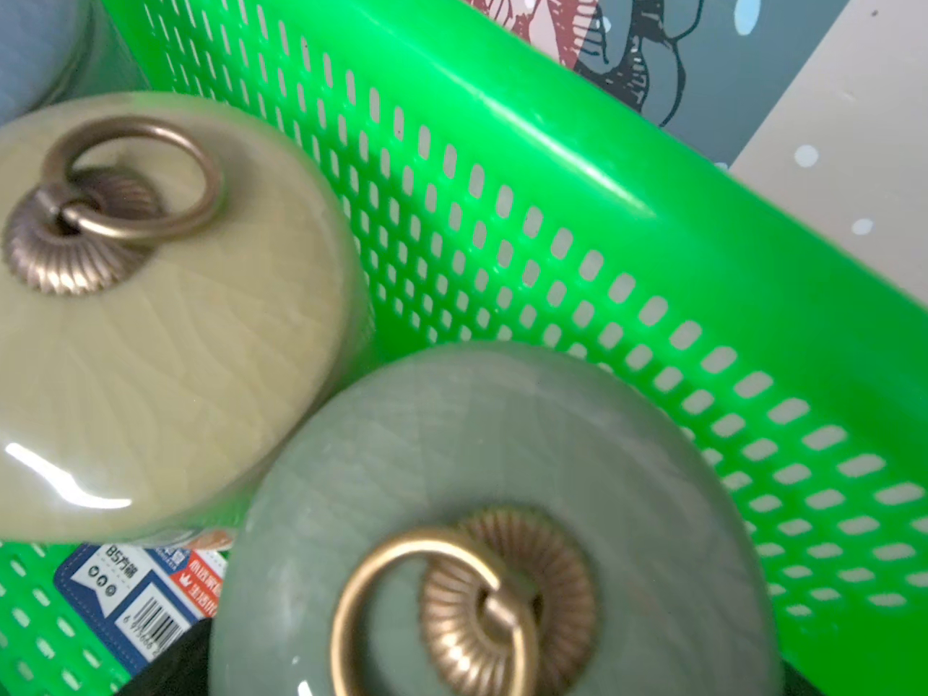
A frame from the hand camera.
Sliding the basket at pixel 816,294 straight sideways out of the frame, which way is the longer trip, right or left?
Left.

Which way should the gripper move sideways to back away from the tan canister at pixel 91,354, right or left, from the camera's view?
Right.

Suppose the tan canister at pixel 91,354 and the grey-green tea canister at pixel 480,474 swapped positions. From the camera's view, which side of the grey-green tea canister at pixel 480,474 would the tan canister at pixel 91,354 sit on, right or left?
Right.

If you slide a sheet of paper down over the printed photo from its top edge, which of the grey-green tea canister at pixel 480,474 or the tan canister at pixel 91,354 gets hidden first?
The tan canister.

